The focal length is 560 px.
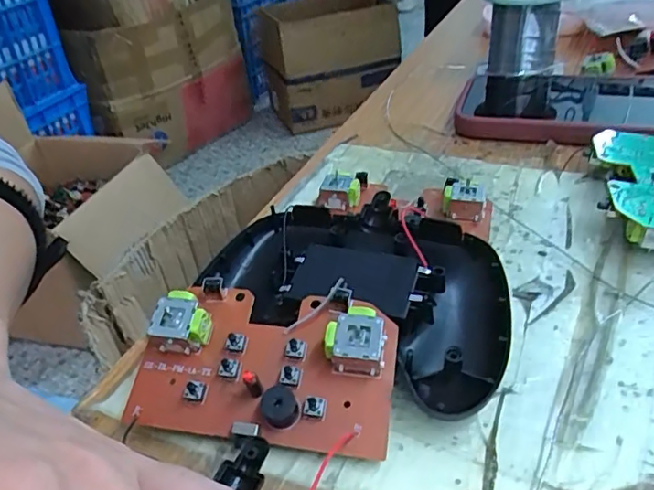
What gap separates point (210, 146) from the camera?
2114mm

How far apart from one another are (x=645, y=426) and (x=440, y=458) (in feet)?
0.218

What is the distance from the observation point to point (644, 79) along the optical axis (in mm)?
403

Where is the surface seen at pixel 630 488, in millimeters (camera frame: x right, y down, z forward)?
(89, 71, 169)

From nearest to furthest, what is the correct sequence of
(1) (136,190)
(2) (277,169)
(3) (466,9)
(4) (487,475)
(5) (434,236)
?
(4) (487,475)
(5) (434,236)
(3) (466,9)
(2) (277,169)
(1) (136,190)

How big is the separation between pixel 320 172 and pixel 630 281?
17.7 centimetres

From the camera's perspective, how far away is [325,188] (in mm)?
301

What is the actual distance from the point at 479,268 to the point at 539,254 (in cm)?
4.5

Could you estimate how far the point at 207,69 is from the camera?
207.3 centimetres

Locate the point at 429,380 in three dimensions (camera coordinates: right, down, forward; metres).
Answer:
(0.036, 0.048, 0.202)

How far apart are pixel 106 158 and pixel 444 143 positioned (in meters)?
1.197

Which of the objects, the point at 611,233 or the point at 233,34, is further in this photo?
the point at 233,34

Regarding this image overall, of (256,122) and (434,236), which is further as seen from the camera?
(256,122)

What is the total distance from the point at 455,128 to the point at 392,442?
240mm

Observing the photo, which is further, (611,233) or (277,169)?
(277,169)

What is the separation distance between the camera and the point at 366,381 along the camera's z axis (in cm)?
19.3

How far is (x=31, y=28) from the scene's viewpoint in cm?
135.9

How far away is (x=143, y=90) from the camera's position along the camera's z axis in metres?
1.714

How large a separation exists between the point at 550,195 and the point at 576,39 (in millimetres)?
290

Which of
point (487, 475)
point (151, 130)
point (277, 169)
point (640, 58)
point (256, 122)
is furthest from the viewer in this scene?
point (256, 122)

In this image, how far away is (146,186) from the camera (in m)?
1.356

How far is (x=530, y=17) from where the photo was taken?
1.302 feet

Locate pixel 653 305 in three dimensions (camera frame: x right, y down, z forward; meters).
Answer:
(0.129, 0.024, 0.228)
